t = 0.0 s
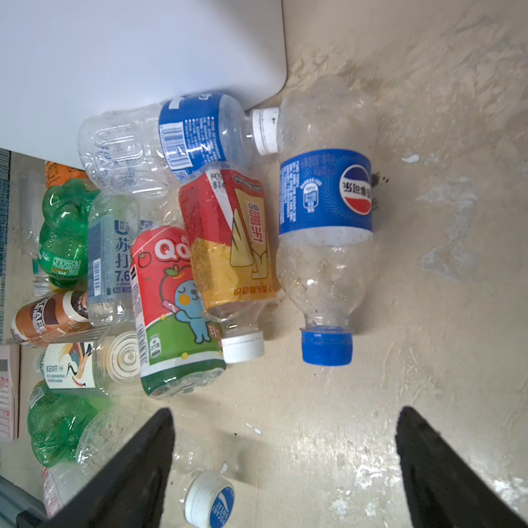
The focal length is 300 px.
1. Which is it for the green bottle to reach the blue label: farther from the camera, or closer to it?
Closer.
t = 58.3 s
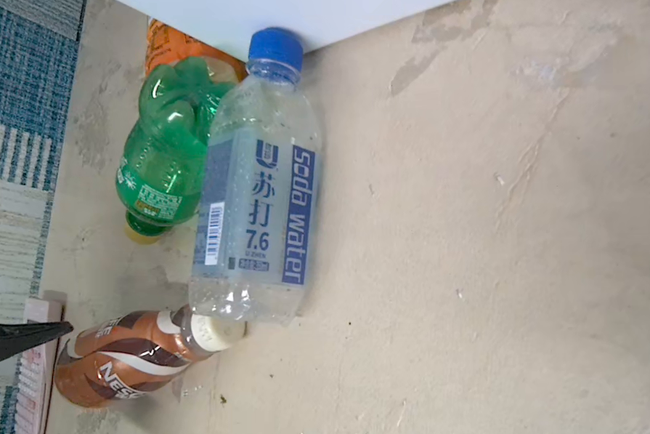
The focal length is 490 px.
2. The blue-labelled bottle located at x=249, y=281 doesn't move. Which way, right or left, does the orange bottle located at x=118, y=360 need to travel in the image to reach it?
Right.
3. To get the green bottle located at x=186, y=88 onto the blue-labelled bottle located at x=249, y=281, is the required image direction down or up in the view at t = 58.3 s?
Down.
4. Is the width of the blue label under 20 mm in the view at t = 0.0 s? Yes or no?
No.
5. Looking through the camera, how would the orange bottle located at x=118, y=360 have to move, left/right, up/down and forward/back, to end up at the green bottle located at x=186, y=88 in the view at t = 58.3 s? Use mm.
Right by 58 mm, up by 163 mm, back by 30 mm.
